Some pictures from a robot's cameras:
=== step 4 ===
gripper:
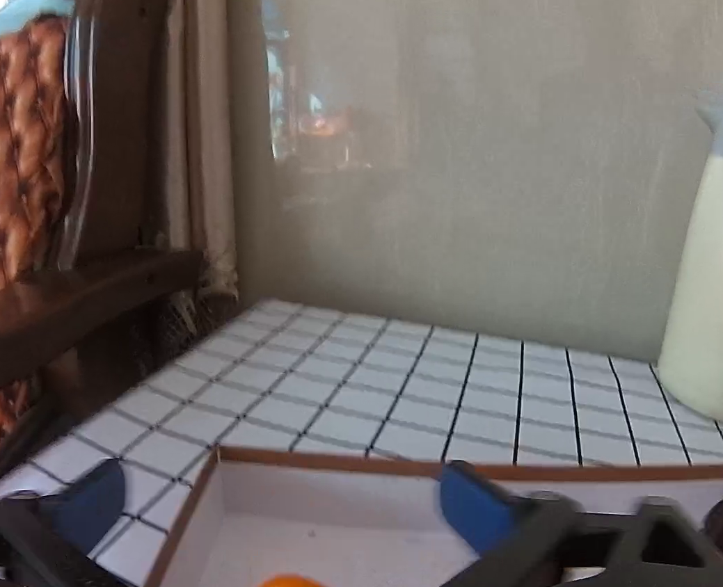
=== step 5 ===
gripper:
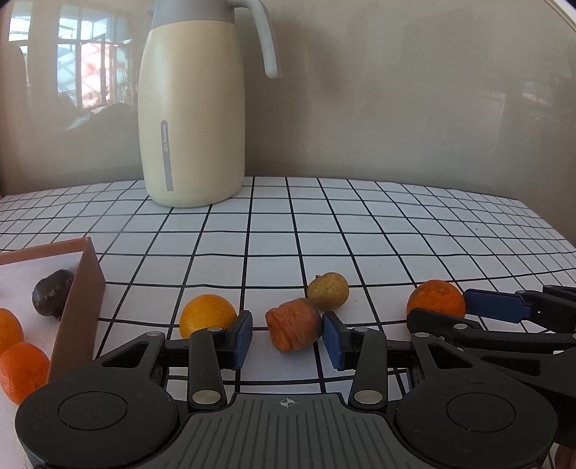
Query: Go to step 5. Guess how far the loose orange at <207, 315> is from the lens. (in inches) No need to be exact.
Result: ~6 inches
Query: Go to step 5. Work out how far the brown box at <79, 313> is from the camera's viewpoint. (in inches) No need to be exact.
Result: ~5 inches
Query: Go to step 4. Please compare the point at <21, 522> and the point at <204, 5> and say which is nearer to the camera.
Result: the point at <21, 522>
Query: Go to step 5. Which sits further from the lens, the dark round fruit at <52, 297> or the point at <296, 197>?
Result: the point at <296, 197>
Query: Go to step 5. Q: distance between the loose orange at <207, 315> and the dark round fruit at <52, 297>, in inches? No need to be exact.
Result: ~5 inches
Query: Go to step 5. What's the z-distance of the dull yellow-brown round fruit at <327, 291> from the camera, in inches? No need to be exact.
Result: ~7 inches
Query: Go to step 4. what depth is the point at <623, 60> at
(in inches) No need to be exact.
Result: ~18 inches
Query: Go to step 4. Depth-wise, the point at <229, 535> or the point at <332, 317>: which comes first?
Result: the point at <229, 535>
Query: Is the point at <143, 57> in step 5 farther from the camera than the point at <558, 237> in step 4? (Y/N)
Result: N
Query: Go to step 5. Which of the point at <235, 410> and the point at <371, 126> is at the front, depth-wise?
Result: the point at <235, 410>
